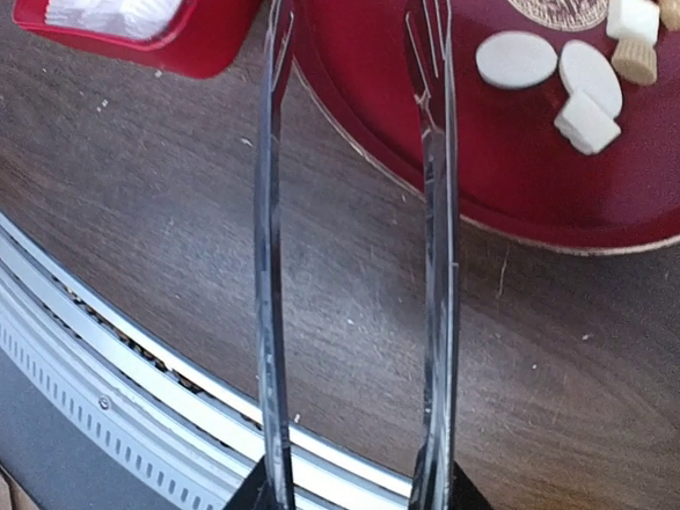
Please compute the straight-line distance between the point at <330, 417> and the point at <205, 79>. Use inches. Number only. 8.3
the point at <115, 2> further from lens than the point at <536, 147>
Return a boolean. true
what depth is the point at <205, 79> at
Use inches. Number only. 8.2
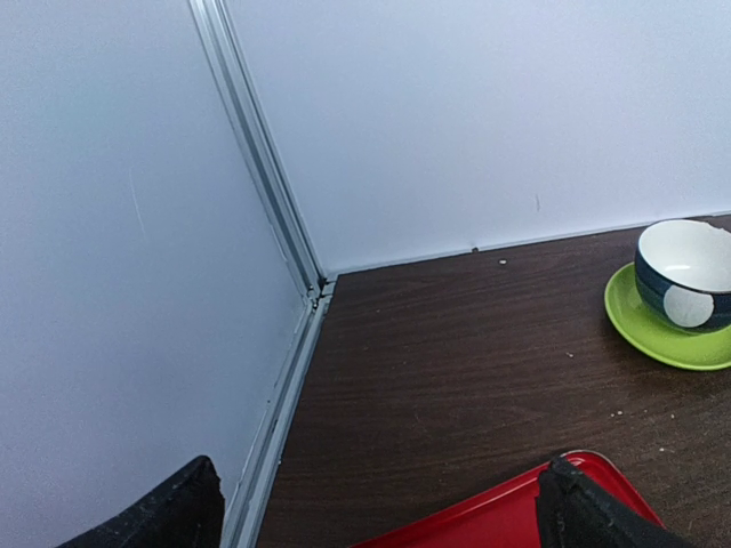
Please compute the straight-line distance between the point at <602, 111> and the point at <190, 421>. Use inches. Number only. 20.5
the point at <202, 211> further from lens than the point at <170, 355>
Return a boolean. true
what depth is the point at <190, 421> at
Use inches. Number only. 9.9
